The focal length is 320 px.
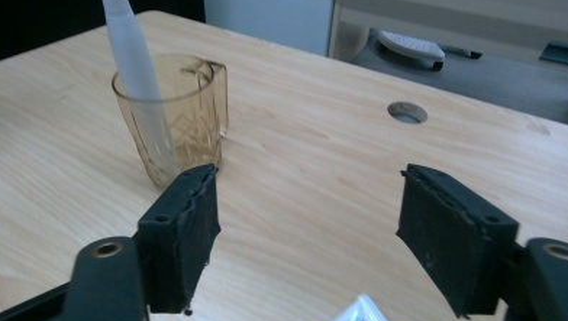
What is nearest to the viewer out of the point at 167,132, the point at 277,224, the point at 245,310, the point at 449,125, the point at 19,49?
the point at 245,310

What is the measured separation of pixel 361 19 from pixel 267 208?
4.339 ft

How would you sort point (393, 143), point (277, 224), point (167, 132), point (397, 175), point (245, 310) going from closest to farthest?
point (245, 310)
point (167, 132)
point (277, 224)
point (397, 175)
point (393, 143)

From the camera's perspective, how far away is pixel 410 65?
1823 millimetres

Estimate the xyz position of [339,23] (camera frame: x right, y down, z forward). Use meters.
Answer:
(0.253, -0.622, 1.436)

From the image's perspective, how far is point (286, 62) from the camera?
491 millimetres

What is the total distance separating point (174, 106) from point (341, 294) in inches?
7.23

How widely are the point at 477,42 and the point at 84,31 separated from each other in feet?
5.118

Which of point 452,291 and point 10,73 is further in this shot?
point 10,73

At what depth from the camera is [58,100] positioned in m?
0.392

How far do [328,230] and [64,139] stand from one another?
0.296 metres

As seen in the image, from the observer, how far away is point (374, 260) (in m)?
0.245

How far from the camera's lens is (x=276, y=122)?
1.228 feet

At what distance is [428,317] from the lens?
0.215m

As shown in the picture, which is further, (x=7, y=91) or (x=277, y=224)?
(x=7, y=91)

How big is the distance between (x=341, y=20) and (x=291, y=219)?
1.357 meters

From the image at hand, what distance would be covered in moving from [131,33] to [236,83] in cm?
23.6

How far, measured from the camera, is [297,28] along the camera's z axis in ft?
4.797

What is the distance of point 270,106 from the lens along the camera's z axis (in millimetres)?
398

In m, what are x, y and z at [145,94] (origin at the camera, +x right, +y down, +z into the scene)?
(-0.102, -0.049, 0.232)

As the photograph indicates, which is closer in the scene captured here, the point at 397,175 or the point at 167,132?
the point at 167,132

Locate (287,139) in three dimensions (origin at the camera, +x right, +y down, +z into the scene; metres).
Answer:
(0.004, -0.023, 0.351)

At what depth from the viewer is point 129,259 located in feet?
0.198
